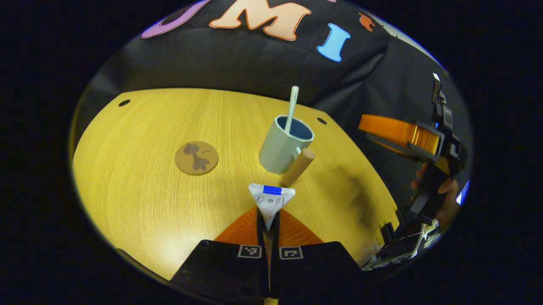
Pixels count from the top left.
<question>Would you say the point at x=196, y=137 is behind the point at x=234, y=112, depth-wise, from the camera's view?</question>
<answer>no</answer>
<question>What's the z-distance of the point at x=271, y=84 from the camera? Tell me briefly.</question>
<answer>Estimated at 20 in.</answer>
<question>When you look at this picture and think about how far things are from the camera, which would you say is nearer, the toothpaste tube @ x=271, y=201 or the point at x=351, y=227? Tell me briefly.</question>
<answer>Going with the toothpaste tube @ x=271, y=201.</answer>
<question>Say the depth of the round coaster @ x=196, y=158. Tell me briefly.</question>
<answer>The depth is 8 in.</answer>
<question>How far away does the cup @ x=285, y=145 sit from the point where this was shot? Tell me briefly.</question>
<answer>The depth is 8 in.</answer>
<question>checking depth order, the point at x=201, y=171 or the point at x=257, y=149 nearer the camera? Tell me briefly.</question>
<answer>The point at x=201, y=171, by the look of it.</answer>
